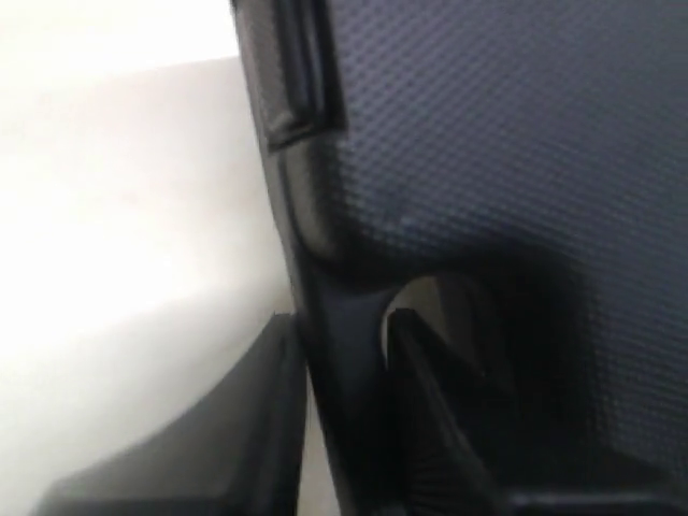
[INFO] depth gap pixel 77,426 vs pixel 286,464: 0.065 m.
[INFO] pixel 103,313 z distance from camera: 0.167 m.
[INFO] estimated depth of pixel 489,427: 0.068 m.
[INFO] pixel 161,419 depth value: 0.163 m.
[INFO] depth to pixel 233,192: 0.184 m.
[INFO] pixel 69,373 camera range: 0.161 m.
